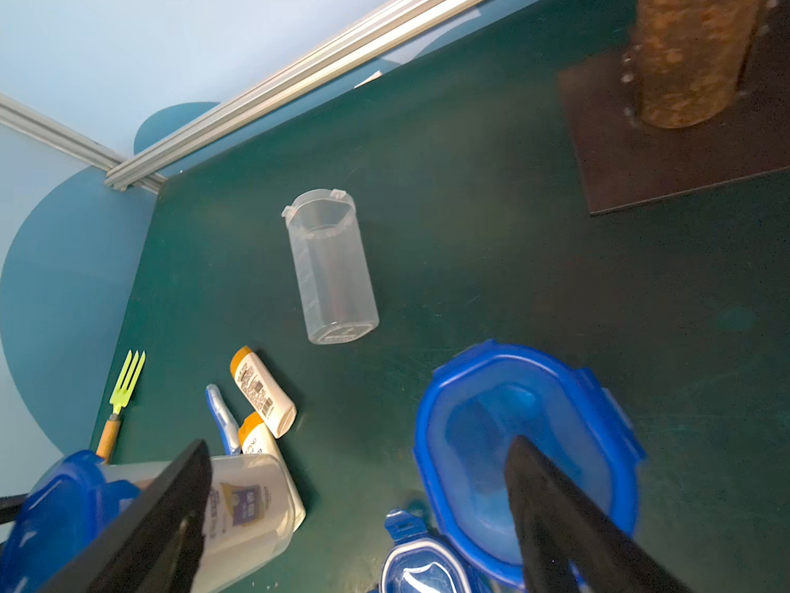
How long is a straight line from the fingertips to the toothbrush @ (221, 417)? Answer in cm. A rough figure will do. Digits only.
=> 42
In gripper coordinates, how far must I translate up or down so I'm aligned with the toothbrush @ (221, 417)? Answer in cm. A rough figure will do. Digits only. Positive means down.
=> 28
